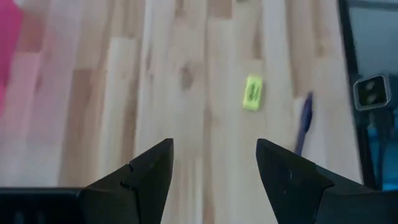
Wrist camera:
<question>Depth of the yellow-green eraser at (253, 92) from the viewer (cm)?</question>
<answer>28.7 cm.</answer>
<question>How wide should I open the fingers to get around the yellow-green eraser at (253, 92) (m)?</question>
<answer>0.026 m.</answer>
